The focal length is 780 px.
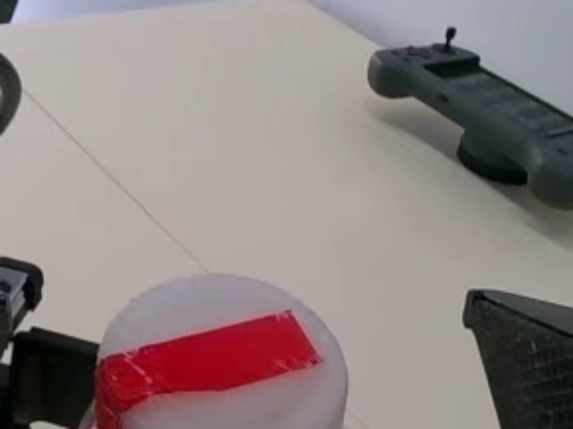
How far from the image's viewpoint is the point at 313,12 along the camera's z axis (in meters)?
0.863

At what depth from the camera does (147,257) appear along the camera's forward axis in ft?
1.478

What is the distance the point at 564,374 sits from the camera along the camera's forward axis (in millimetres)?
86

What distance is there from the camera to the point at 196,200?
0.514 meters

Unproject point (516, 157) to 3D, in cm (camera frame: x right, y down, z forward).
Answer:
(15.7, -3.9, 57.1)

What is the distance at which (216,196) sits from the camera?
1.712 ft

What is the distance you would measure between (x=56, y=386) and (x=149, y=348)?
0.201ft

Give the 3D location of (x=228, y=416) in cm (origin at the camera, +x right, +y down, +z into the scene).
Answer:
(-0.8, 2.7, 10.5)

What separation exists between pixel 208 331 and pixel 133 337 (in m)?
0.011

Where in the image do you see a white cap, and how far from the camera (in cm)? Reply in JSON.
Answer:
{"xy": [224, 414], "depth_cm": 10.5}

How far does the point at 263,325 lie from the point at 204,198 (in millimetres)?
401

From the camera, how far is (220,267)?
460mm

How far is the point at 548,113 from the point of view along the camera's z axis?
2.016ft

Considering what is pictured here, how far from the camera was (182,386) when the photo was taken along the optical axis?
10.8 cm
